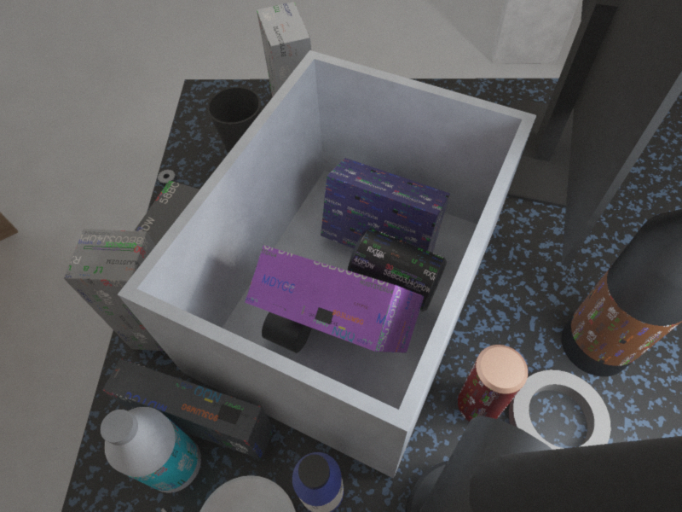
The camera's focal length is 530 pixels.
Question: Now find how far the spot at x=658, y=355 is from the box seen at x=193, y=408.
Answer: roughly 58.8cm

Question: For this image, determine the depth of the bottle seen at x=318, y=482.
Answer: roughly 49.9cm

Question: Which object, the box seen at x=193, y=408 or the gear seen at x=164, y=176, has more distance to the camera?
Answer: the gear

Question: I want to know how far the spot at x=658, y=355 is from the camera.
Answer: roughly 68.7cm

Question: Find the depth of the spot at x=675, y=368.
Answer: roughly 67.7cm

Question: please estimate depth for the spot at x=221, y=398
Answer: roughly 58.1cm

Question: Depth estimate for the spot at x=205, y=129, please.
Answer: roughly 93.5cm

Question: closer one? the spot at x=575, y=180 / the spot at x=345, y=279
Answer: the spot at x=345, y=279

